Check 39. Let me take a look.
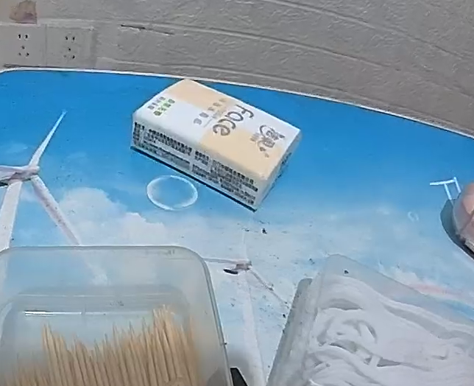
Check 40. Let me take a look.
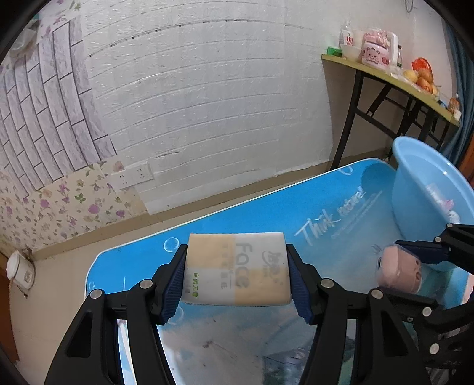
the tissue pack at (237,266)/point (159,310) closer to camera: Point (159,310).
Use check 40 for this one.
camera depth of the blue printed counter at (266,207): 23 centimeters.
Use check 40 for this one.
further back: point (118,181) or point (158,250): Point (118,181).
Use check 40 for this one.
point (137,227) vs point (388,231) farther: Point (137,227).
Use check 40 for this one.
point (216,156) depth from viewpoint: 76 centimeters.
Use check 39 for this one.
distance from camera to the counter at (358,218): 21 centimeters.
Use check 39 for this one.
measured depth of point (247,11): 74 centimeters.
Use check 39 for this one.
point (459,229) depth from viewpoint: 21 centimeters.
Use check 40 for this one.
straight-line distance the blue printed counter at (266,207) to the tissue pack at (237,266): 14 centimeters.
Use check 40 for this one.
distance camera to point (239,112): 65 centimeters.
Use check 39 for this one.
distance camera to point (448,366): 13 centimeters.
